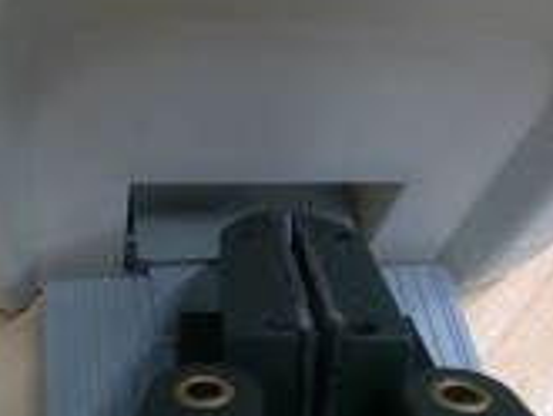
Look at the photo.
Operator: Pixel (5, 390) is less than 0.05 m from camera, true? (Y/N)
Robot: N
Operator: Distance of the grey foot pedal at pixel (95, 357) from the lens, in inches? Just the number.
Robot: 3.6
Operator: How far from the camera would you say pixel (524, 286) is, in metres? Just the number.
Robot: 0.146
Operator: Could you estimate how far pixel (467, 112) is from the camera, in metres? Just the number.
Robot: 0.099
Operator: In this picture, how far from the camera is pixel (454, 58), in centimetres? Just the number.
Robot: 8.8
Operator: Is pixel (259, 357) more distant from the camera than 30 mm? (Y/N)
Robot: Y
